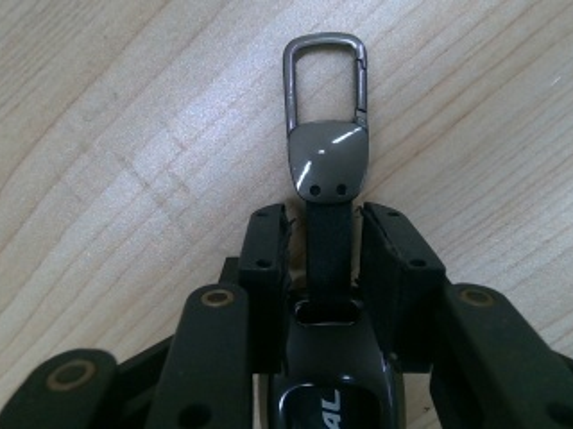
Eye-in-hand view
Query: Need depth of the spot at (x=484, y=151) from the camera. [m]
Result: 0.105
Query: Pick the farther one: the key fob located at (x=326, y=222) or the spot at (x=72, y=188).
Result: spot at (x=72, y=188)
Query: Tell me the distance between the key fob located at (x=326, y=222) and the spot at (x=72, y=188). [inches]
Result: 3.0
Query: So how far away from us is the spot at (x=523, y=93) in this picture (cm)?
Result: 10.1
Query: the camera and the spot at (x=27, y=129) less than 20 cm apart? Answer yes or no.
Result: yes
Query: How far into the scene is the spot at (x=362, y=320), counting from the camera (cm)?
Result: 9.2
